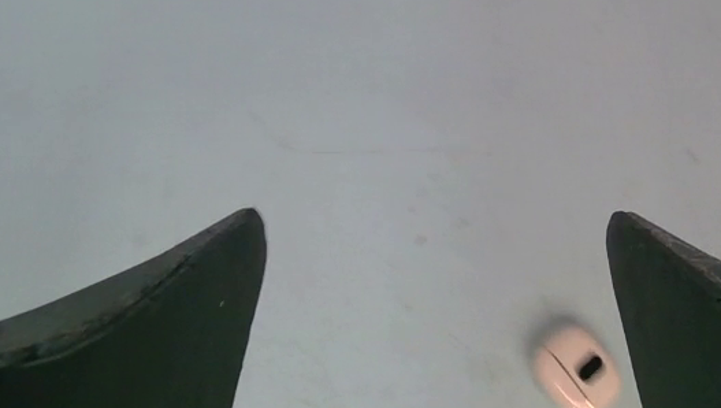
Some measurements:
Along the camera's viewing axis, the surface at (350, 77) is 417 mm out.
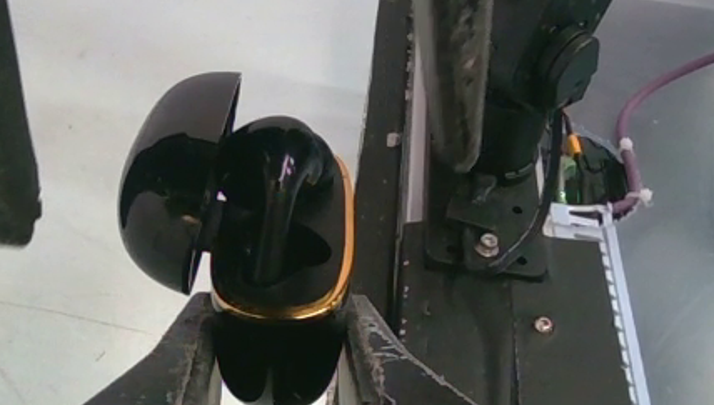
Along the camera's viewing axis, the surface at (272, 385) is 113 mm out.
